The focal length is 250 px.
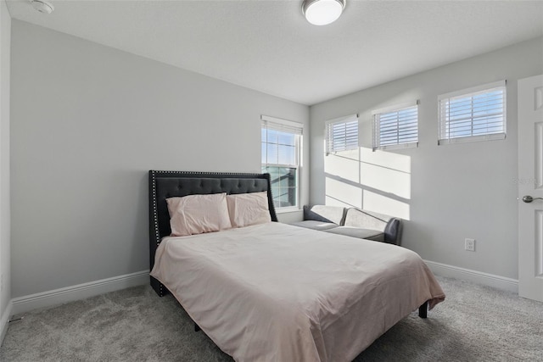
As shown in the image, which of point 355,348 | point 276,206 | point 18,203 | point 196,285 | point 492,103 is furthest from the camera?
point 276,206

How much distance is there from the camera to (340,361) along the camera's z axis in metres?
1.20

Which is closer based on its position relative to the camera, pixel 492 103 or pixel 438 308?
pixel 438 308

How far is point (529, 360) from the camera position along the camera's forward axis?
154cm

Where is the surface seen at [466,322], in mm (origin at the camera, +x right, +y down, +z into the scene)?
(1541, 1121, 1956)

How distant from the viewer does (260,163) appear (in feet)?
12.5

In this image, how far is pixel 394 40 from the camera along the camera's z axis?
7.86 feet

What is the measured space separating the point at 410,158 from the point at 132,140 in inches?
132

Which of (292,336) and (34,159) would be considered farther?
(34,159)

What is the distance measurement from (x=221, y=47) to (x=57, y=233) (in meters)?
2.37

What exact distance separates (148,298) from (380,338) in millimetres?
2045

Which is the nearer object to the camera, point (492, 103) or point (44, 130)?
point (44, 130)

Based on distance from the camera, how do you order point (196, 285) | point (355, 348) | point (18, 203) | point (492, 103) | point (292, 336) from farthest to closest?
point (492, 103), point (18, 203), point (196, 285), point (355, 348), point (292, 336)

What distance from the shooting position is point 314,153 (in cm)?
452

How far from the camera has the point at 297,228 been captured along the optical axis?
9.18ft

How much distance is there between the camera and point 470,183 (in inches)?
109

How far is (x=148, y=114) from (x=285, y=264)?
2251 millimetres

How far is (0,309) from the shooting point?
5.72 feet

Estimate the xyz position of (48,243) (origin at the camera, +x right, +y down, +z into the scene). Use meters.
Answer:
(-2.01, 0.57, 2.23)

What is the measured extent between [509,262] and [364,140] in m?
2.15

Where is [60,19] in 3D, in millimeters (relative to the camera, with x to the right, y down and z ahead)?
(-1804, -1386, 2115)

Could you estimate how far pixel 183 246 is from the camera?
2.12 metres

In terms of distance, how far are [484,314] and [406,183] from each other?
1.63 meters
